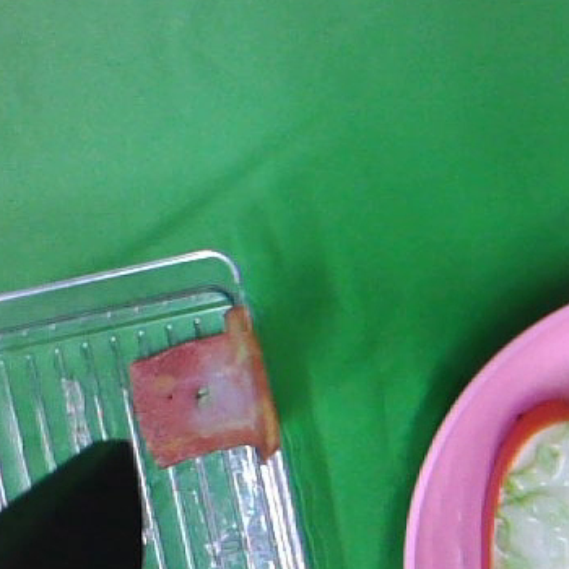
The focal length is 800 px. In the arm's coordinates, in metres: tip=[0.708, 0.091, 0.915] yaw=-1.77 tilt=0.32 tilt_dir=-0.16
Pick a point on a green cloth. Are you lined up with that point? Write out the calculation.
Green cloth: at (438, 134)
Going straight down, the gripper lands at: (384, 341)
Gap right in the image ≈ 0.018 m
Gap up in the image ≈ 0.080 m
Image right, in the arm's axes = (cos(yaw), sin(yaw)) = (cos(-1.77), sin(-1.77)) = (-0.198, -0.980)
Image up, in the arm's axes = (-sin(yaw), cos(yaw)) = (0.980, -0.198)
Move = gap right × image right + gap up × image up = 0.018 × (-0.198, -0.980) + 0.080 × (0.980, -0.198) = (0.075, -0.033) m
Target = tip + move = (0.708, 0.091) + (0.075, -0.033) = (0.783, 0.058) m
Distance to move = √(0.075² + (-0.033)²) = 0.082 m
Lined up (within 0.02 m)? 0.082 ≥ 0.02, so no
